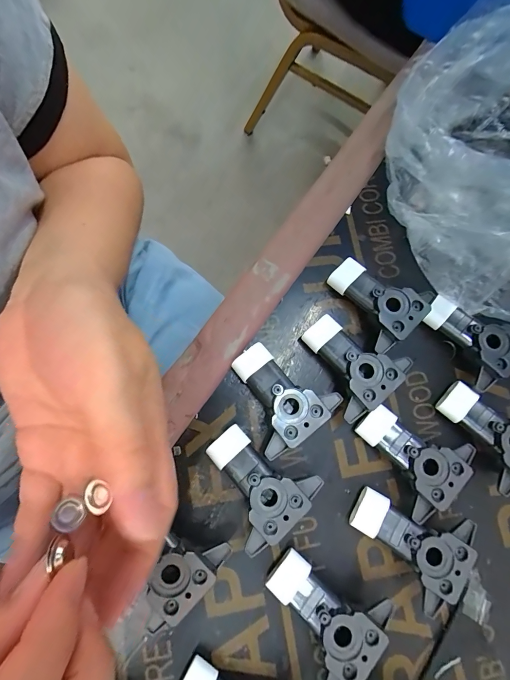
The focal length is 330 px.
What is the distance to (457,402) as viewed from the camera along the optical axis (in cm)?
21.9

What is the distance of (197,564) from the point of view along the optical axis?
17.7cm

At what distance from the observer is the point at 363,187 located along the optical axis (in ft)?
0.836

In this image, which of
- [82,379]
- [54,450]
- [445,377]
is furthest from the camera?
[445,377]

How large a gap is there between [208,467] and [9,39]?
0.884ft

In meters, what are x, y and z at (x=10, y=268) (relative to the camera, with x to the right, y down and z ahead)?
(-0.142, -0.041, 0.189)

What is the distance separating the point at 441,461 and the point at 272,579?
0.402 ft

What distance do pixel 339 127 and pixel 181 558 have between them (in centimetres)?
136.9

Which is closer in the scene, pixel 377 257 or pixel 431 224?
pixel 431 224

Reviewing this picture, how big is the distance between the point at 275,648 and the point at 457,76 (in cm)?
39.1

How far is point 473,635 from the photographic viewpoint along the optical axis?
20.2cm

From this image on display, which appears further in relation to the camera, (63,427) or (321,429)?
(321,429)

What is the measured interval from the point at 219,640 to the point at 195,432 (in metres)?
0.121

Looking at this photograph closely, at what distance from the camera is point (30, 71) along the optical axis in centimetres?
19.3

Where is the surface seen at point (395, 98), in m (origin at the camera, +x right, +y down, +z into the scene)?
(0.105, -0.181, 0.245)

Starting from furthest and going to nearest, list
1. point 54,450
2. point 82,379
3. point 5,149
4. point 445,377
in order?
point 445,377
point 5,149
point 54,450
point 82,379

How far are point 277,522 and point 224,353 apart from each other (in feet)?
0.346

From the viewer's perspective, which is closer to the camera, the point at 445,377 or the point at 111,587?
the point at 111,587

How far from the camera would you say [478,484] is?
224 millimetres

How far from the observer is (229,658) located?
19.2 centimetres

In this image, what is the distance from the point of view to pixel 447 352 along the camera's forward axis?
0.241m

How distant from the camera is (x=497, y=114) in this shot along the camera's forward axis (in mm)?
246

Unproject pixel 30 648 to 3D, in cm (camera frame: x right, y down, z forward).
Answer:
(-6.3, 8.6, 9.1)
